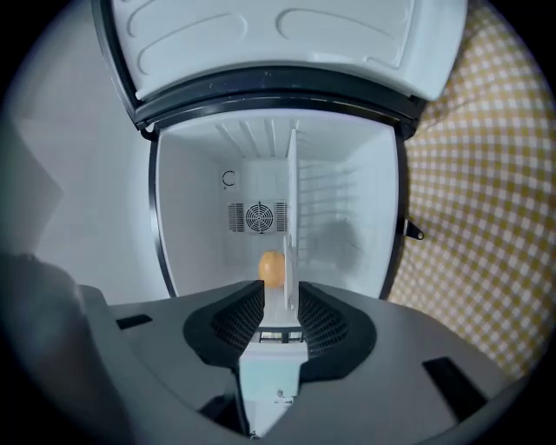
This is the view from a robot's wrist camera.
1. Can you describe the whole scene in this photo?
A gripper reaches over an open cooler-like box with a white interior, a vertical divider and a round vent grille. A small orange item is inside near the gripper's dark fingers. A yellow-and-white checked cloth lies on the right, and a pale surface is on the left.
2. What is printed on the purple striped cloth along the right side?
The cloth on the right isn't purple and striped; it has a yellow-and-white checked pattern.
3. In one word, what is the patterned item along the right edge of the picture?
Cloth
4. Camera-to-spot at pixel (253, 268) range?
Approx. 40.8 centimeters.
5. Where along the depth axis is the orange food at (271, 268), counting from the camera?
Approx. 24.1 centimeters.
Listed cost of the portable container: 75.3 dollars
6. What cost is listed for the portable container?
75.3 dollars
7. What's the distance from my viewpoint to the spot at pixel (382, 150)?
Approx. 19.1 centimeters.
